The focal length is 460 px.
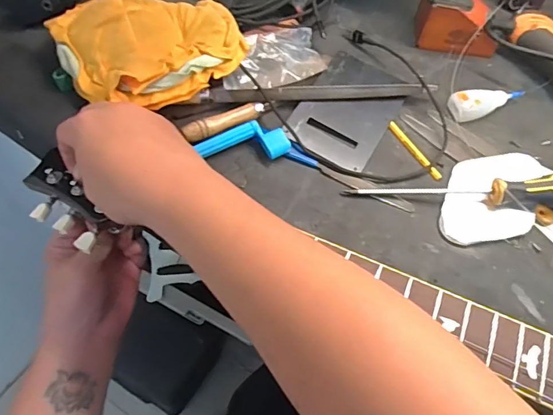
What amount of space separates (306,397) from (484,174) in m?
0.33

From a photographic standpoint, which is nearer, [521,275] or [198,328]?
[521,275]

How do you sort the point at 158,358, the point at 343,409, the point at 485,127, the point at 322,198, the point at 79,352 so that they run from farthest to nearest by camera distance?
the point at 158,358, the point at 485,127, the point at 322,198, the point at 79,352, the point at 343,409

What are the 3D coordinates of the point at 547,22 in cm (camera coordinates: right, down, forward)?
(32.6, -22.2, 54.5)

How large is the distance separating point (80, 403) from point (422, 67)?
20.43 inches

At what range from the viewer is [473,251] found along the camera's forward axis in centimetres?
43.9

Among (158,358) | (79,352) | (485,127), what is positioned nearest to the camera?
(79,352)

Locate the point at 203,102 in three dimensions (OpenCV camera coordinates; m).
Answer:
(-0.079, -0.114, 0.498)

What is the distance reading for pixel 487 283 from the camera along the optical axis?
1.393 feet

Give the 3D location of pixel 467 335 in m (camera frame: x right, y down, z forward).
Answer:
(0.141, 0.094, 0.335)

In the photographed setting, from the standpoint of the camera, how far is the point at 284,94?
50.8 cm

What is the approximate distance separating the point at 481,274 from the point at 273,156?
231mm

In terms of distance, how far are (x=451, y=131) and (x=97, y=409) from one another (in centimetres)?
45.1

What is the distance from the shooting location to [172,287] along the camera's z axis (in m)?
0.94

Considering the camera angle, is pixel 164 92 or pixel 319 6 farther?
pixel 319 6

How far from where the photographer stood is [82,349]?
41.2cm

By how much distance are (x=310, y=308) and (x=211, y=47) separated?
0.34 meters

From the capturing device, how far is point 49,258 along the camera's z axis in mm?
429

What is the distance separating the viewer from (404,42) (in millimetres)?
586

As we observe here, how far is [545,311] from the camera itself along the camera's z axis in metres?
0.41

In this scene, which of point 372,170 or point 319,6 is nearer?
point 372,170

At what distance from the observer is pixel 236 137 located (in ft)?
1.56

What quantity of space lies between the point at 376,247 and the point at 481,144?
7.15 inches
